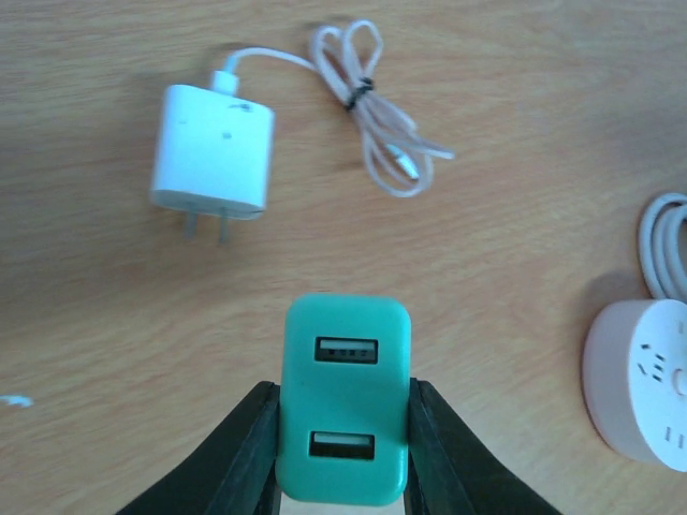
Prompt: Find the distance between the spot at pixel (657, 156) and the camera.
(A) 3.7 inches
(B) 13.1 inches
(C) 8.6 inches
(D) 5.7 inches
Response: (B)

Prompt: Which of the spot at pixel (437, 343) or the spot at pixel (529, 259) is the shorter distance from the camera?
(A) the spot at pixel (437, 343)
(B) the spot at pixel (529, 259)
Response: (A)

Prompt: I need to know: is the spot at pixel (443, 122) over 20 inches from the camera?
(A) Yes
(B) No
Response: (B)

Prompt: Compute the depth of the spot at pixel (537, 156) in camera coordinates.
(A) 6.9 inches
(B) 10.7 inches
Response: (B)

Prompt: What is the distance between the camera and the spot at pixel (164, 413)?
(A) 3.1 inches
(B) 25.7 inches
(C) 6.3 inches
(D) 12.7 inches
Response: (C)

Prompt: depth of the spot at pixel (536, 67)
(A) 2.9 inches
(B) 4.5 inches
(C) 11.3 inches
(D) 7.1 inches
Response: (C)

